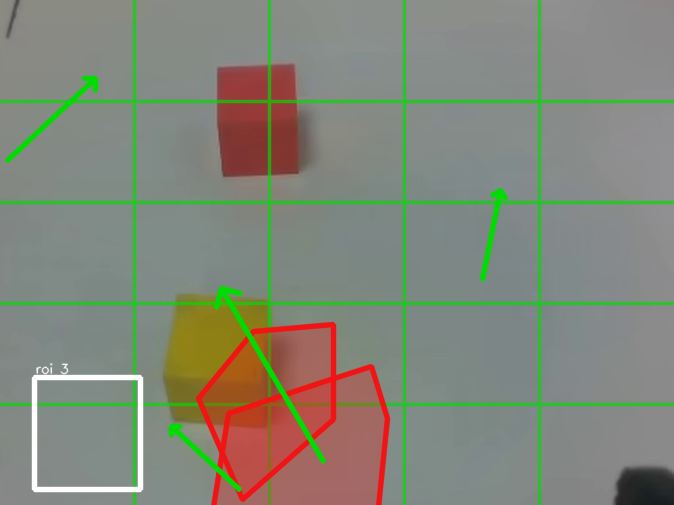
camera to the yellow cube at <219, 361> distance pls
317 millimetres
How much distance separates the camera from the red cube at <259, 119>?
386 millimetres
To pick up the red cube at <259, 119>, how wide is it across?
41 millimetres
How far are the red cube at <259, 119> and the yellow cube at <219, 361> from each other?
134 millimetres
